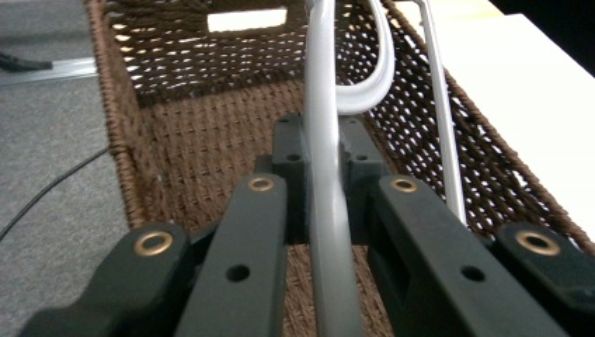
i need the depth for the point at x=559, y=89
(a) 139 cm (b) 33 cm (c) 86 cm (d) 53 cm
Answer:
d
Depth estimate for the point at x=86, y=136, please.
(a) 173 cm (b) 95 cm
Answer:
b
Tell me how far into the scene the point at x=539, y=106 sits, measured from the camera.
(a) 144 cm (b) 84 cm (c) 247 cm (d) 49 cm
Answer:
d
